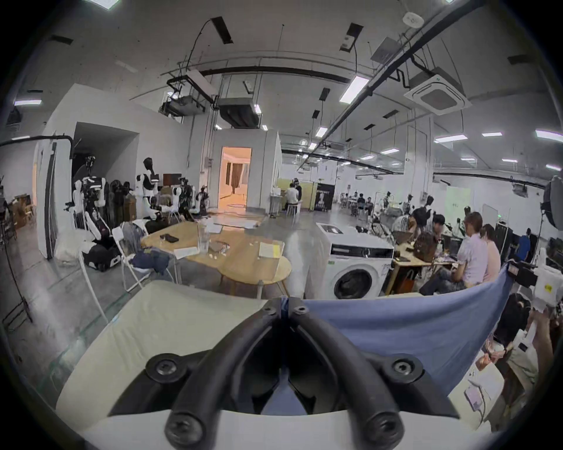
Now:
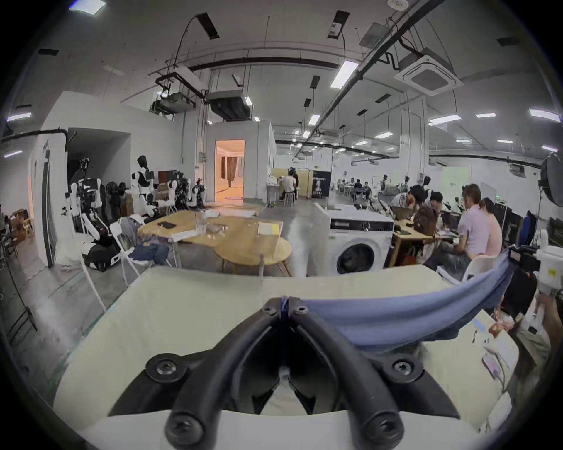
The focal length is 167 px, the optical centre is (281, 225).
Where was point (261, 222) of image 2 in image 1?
[263, 243]
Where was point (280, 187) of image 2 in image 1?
[283, 199]
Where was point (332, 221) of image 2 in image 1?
[333, 246]
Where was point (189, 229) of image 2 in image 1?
[191, 246]
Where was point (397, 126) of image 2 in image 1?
[403, 142]
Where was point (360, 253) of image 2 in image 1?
[358, 278]
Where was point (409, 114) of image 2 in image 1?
[415, 131]
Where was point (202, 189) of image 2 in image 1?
[206, 196]
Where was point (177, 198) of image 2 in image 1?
[180, 204]
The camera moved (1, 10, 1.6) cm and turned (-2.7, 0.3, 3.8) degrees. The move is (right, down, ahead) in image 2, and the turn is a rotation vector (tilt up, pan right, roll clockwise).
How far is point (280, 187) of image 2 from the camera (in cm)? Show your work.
Match in image 1: (283, 199)
Lens distortion: small
With the camera's turn undone = (283, 199) rotated by (2.7, -0.3, -3.8) degrees = (280, 191)
Parallax in y = 191 - 187 = 4 px, too small to triangulate
Estimated depth: about 619.7 cm
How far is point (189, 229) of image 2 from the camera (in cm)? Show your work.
Match in image 1: (191, 246)
Lens distortion: too large to triangulate
Estimated depth: about 97.6 cm
